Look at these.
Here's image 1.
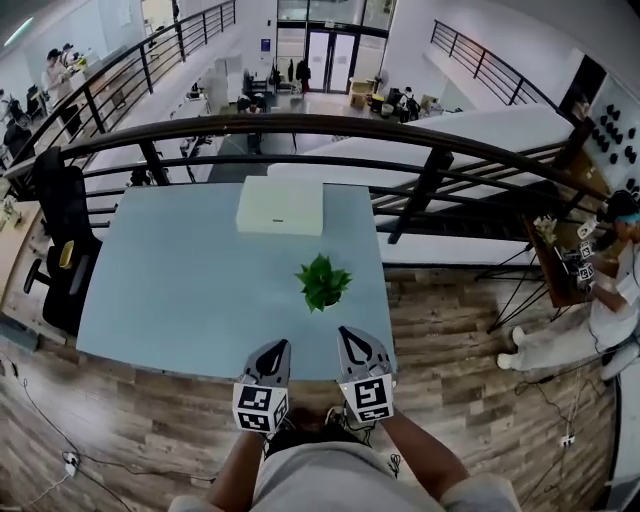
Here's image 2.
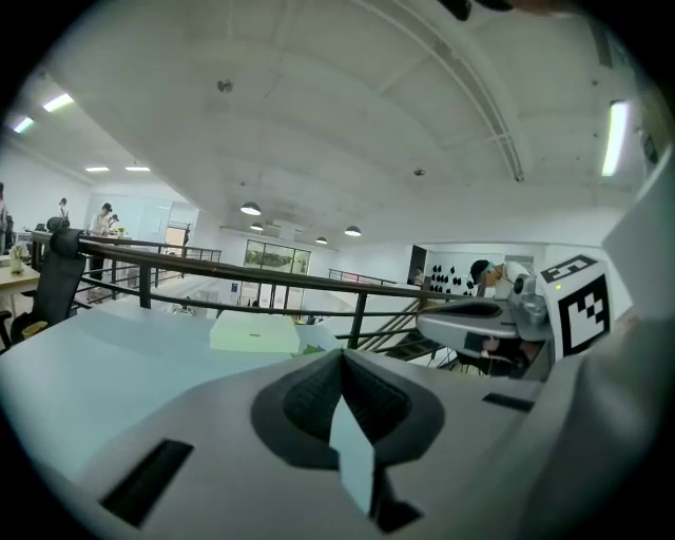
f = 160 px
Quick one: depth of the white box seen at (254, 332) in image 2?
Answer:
about 0.53m
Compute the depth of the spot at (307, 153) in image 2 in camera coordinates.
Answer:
about 3.19m
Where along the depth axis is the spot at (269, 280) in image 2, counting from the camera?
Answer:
about 0.85m
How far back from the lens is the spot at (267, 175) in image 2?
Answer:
about 4.09m
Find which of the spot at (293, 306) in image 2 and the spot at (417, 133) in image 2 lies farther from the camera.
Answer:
the spot at (293, 306) in image 2
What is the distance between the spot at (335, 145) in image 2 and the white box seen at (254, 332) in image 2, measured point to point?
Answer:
about 3.73m
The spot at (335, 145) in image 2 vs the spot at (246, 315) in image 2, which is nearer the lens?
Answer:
the spot at (246, 315) in image 2
